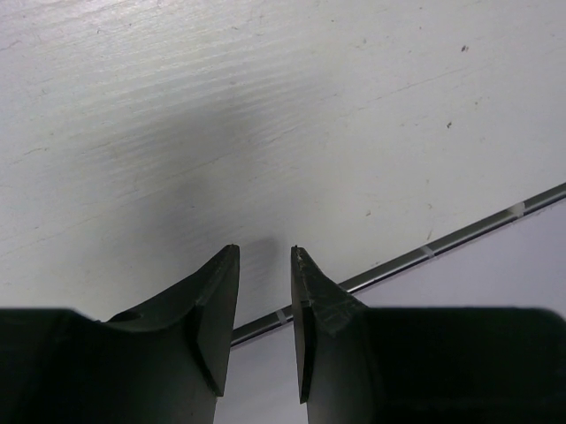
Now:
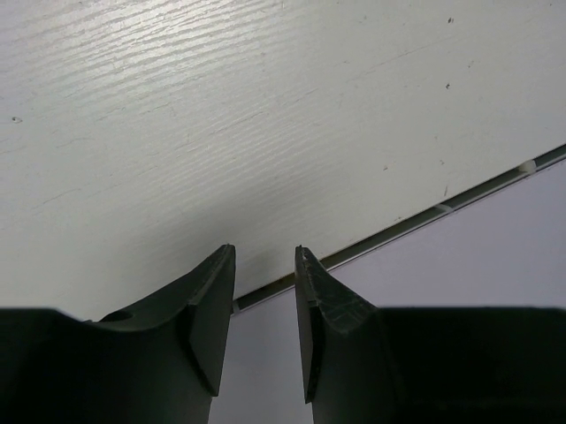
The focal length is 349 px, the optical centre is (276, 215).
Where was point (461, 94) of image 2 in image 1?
[462, 134]
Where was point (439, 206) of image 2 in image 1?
[423, 249]
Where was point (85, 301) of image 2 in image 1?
hidden
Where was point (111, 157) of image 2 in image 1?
[36, 206]
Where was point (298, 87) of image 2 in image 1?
[275, 125]
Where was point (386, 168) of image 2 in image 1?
[368, 213]
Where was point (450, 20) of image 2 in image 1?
[464, 49]
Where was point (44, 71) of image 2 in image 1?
out of view
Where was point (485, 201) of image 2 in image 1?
[469, 246]
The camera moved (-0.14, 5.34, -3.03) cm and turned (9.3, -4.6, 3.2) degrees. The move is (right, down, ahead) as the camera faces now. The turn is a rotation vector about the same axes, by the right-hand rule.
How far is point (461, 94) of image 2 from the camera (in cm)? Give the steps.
In image 1: (462, 134)
Lens distortion: small
Without the rotation = (462, 134) rotated by (-9.3, 4.6, -3.2) degrees = (491, 179)
Parallax in y = 179 - 94 = 85 px
Pixels from centre = 179 - 215 = -36 px
Depth = (focal length × move down - pixels from centre × move ahead) / parallax = (349 × 5.34 - (-36) × (-3.03)) / 85 = (1863.66 - 109.08) / 85 = 1754.58 / 85 = 20.6 cm
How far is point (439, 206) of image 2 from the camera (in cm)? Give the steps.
In image 1: (423, 249)
Lens distortion: small
Without the rotation = (423, 249) rotated by (-9.3, 4.6, -3.2) degrees = (466, 300)
Parallax in y = 300 - 206 = 94 px
Pixels from centre = 300 - 215 = 85 px
Depth = (focal length × move down - pixels from centre × move ahead) / parallax = (349 × 5.34 - 85 × (-3.03)) / 94 = (1863.66 - (-257.55)) / 94 = 2121.21 / 94 = 22.6 cm
